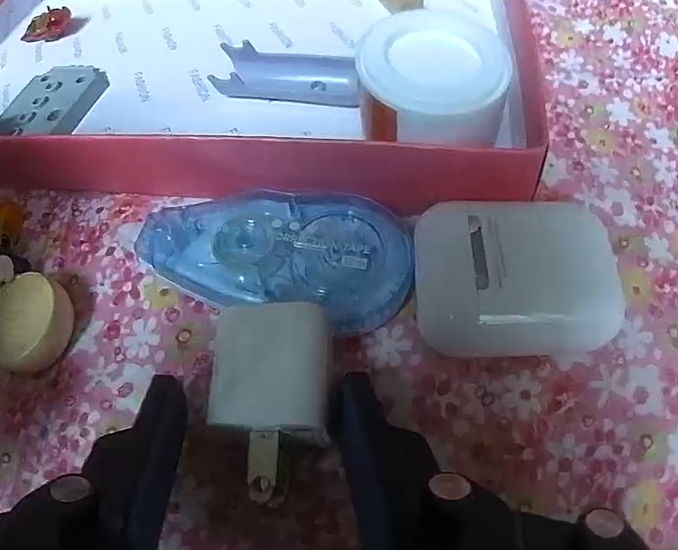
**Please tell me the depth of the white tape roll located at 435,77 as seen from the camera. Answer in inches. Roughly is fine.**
5in

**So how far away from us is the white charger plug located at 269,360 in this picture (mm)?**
111mm

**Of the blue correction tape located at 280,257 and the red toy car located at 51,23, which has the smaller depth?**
The blue correction tape

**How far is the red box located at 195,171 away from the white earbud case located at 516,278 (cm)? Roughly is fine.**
9cm

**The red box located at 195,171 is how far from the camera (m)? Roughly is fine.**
0.15m

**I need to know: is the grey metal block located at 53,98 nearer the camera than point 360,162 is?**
No

